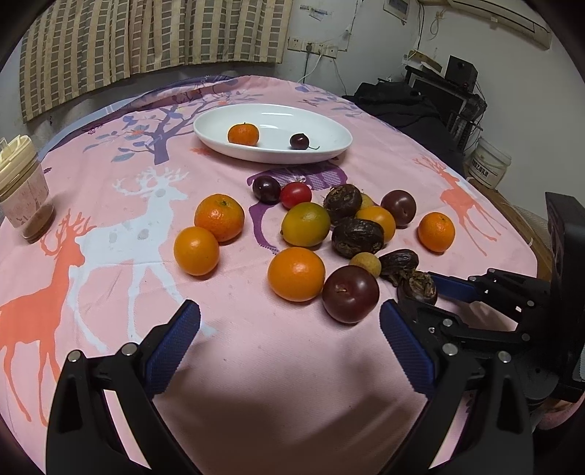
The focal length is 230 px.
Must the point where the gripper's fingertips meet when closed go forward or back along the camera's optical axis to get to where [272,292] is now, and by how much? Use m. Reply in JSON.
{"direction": "forward", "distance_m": 0.027}

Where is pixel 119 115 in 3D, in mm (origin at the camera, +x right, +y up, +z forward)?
(-416, 307, 367)

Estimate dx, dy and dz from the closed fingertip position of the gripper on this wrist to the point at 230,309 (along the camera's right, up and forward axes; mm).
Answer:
(-39, -12, 14)

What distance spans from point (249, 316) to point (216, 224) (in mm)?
74

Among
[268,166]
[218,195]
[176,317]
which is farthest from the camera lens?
[268,166]

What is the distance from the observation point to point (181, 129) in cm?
34.2

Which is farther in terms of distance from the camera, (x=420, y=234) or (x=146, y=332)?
(x=420, y=234)

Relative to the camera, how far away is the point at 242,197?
225 mm

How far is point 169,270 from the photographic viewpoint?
6.15 inches

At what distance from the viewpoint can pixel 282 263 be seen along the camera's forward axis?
0.14 meters

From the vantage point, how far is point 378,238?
166 millimetres

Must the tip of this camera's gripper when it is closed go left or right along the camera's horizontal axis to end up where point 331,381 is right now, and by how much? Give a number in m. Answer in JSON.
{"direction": "right", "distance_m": 0.026}

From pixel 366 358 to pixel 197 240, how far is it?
140 mm

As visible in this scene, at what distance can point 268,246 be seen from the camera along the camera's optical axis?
0.614ft

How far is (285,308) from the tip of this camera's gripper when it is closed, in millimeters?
23

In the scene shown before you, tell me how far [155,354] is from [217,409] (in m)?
0.06

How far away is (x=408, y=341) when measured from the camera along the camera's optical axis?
2.97 inches

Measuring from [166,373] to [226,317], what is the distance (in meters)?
0.07

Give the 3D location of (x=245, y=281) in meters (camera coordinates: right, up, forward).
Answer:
(-0.032, -0.030, 0.161)

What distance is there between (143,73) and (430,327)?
123.6 cm

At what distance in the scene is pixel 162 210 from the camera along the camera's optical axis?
20.0cm

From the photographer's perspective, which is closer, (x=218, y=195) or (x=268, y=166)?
(x=218, y=195)

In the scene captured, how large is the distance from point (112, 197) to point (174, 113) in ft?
1.04

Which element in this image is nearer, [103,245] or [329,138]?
[103,245]

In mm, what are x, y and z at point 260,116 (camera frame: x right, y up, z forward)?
(-56, 243, 390)

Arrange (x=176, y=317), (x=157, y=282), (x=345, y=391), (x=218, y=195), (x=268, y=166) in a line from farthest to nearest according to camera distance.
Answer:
(x=268, y=166) → (x=218, y=195) → (x=157, y=282) → (x=345, y=391) → (x=176, y=317)

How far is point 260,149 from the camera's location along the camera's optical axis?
232mm
